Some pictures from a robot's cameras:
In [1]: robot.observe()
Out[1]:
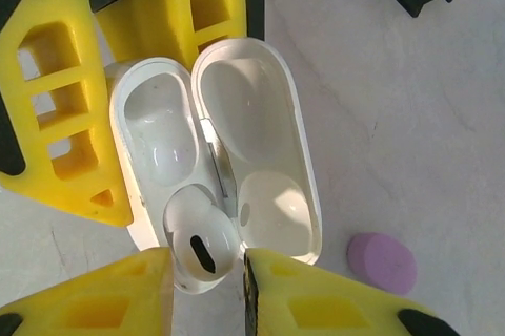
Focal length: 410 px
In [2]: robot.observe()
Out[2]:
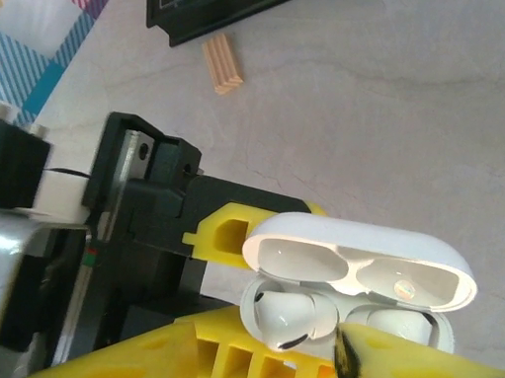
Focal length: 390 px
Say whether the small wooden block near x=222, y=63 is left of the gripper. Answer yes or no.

Yes

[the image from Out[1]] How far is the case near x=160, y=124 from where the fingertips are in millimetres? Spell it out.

Thirty-five millimetres

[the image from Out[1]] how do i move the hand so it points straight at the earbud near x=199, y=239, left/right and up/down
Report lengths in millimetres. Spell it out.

Two millimetres to the left; five millimetres up

